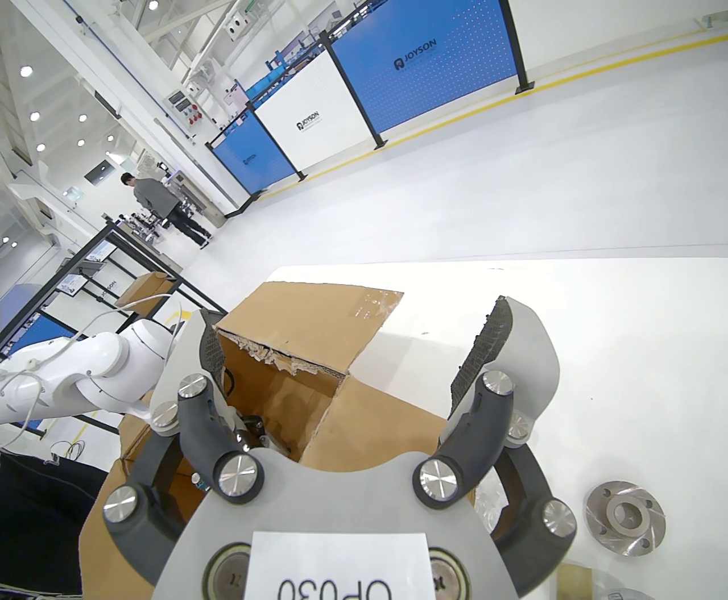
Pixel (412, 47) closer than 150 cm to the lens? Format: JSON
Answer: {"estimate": false}
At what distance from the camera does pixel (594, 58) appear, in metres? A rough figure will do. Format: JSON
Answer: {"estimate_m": 1.64}
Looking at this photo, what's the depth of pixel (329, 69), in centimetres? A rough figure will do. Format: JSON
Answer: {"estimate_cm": 259}
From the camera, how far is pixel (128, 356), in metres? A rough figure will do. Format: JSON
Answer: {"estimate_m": 0.32}
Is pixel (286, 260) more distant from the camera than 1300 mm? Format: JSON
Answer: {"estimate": true}
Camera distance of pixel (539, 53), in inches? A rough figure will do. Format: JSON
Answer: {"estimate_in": 69}
